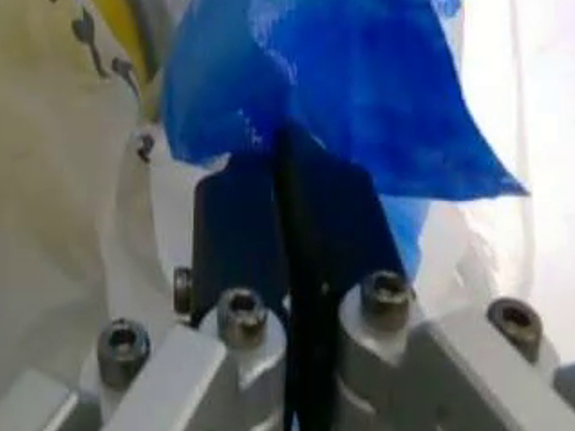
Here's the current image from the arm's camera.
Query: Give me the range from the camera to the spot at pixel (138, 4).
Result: 19.8 centimetres.
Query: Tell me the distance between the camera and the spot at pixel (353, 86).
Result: 12.3 centimetres.
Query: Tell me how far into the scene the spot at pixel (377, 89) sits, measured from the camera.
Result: 12.4 centimetres.
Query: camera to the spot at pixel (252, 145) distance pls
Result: 12.0 centimetres.
